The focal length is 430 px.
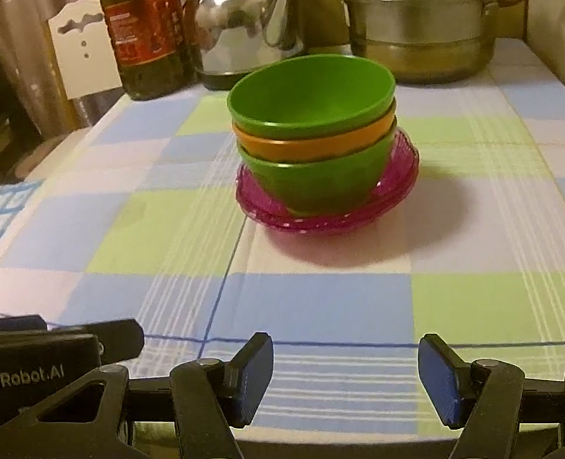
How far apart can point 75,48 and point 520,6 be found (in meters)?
1.640

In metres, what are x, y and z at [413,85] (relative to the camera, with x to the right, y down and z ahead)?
(0.209, -0.238, 0.668)

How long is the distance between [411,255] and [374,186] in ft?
0.237

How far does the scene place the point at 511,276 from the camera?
0.340m

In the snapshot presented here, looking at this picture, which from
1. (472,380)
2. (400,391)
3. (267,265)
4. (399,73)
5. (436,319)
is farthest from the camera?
(399,73)

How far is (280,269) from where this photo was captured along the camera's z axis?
0.409 meters

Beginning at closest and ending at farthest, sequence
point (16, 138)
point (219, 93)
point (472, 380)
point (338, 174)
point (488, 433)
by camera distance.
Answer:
point (488, 433) → point (472, 380) → point (338, 174) → point (219, 93) → point (16, 138)

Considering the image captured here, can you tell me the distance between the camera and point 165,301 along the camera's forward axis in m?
0.411

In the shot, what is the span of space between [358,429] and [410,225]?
0.215 m

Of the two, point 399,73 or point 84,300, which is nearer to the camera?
point 84,300

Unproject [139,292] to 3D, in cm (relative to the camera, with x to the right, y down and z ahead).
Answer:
(-14.7, 6.3, 42.8)

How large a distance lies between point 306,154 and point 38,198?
0.506 metres

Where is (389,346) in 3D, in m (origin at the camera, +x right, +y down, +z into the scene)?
(0.080, 0.090, 0.319)

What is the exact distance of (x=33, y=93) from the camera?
2145 millimetres

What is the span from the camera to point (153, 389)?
90 millimetres

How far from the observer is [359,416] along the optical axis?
11.06 inches

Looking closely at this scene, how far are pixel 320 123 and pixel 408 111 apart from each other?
1.063 ft

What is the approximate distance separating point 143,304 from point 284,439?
203mm

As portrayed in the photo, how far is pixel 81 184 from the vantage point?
630mm

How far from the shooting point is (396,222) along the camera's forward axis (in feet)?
1.396

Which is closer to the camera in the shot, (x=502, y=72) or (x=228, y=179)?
(x=228, y=179)

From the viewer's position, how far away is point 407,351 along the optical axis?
31.2cm

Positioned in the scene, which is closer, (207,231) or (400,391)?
(400,391)
